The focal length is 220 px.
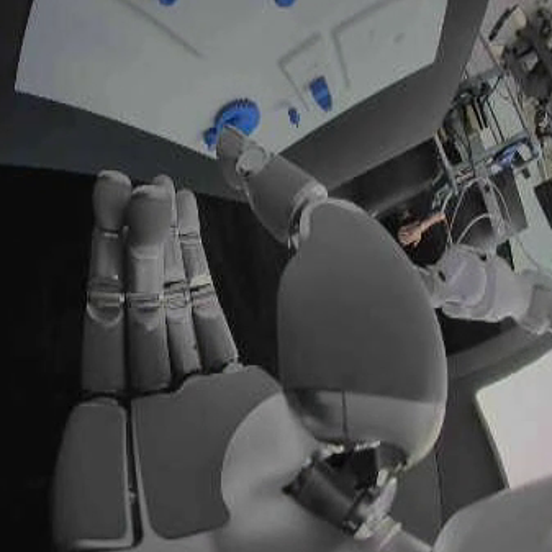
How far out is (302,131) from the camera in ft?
1.14

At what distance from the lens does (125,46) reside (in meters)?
0.11

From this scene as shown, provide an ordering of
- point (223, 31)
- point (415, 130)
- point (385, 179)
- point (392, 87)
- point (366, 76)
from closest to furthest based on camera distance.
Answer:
point (223, 31), point (366, 76), point (392, 87), point (415, 130), point (385, 179)

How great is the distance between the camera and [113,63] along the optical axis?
0.374 ft

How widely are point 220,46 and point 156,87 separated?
7.2cm

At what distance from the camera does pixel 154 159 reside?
26.6cm

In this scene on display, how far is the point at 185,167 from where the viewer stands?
0.32 m

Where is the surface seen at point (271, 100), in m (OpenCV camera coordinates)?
(-0.001, -0.179, 0.246)

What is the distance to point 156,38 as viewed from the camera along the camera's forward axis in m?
0.12

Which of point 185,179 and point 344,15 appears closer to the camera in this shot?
point 344,15

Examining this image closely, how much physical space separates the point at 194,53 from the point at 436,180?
1.61 meters

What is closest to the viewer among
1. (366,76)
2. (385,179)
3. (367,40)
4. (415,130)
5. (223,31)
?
(223,31)

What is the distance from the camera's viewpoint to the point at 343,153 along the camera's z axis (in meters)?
0.50

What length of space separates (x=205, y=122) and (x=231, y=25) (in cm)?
11.6

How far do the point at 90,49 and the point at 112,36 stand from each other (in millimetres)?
21

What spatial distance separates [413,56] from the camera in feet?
0.74

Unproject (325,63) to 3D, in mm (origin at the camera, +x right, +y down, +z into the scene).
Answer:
(66, -197, 208)

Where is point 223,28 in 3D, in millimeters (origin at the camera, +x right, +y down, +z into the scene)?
(-39, -170, 136)

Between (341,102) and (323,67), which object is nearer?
(323,67)

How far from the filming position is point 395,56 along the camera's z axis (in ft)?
0.72

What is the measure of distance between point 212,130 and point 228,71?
0.08 m

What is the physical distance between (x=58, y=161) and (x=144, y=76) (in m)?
0.16

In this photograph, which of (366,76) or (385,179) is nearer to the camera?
(366,76)
